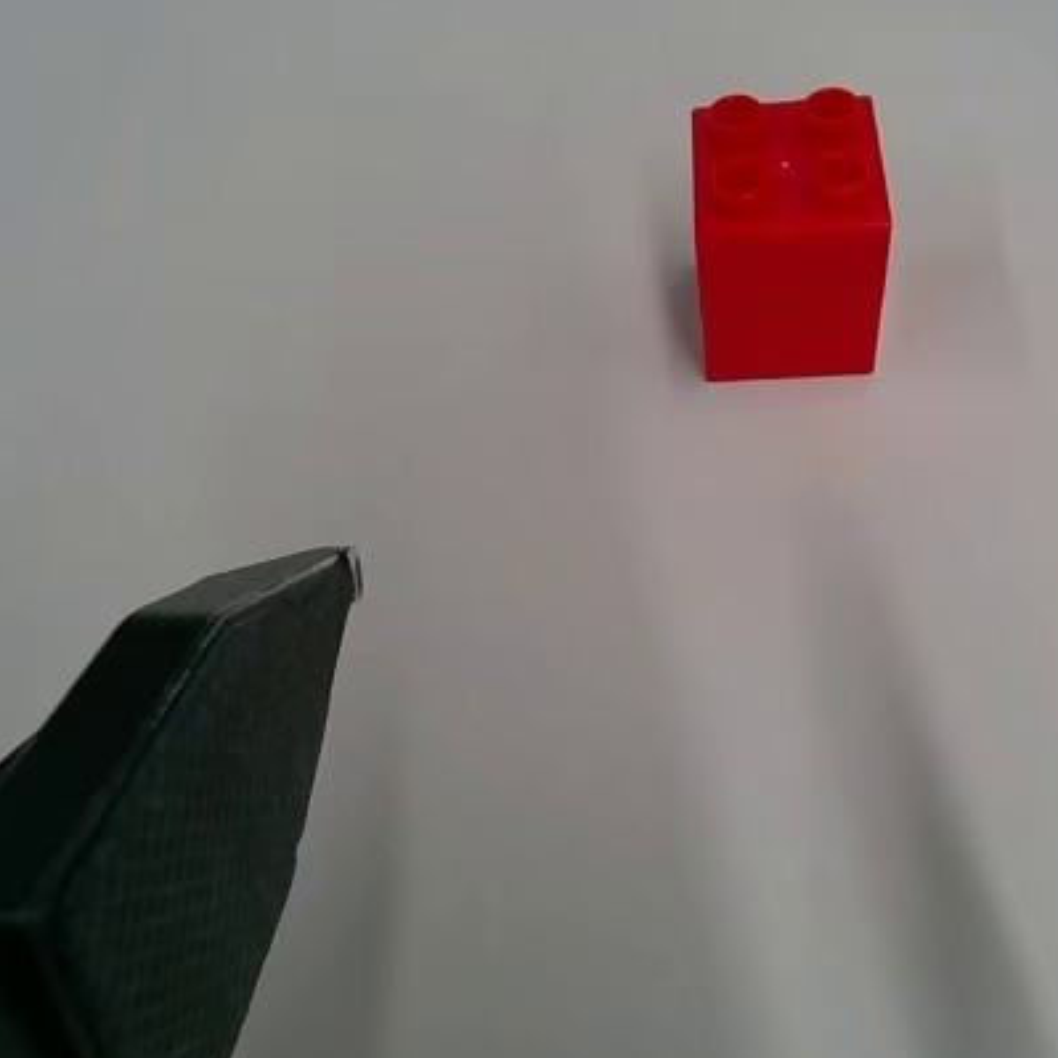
The red cube seen at <791, 229> is roughly 3 cm across.
By my estimate, the red cube seen at <791, 229> is 16 cm from the camera.
In real life, the red cube seen at <791, 229> is about 5 cm long.
